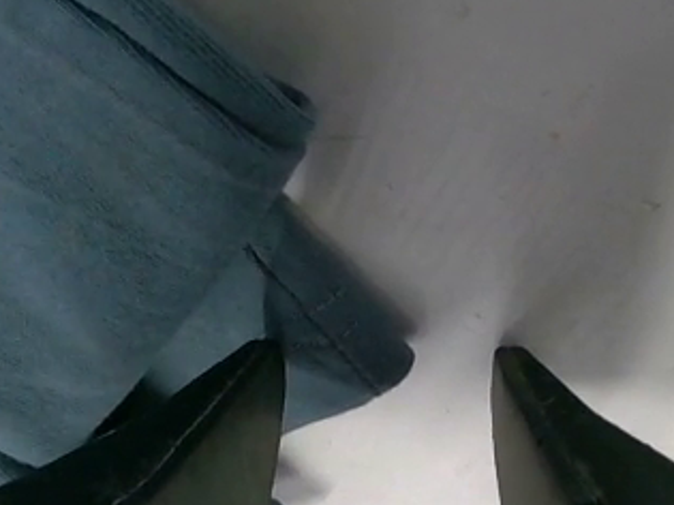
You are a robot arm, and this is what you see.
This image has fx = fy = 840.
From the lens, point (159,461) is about ninety-two millimetres away.
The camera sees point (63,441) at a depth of one hundred forty-four millimetres.
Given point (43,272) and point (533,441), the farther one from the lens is point (43,272).
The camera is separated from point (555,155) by one hundred fourteen millimetres.
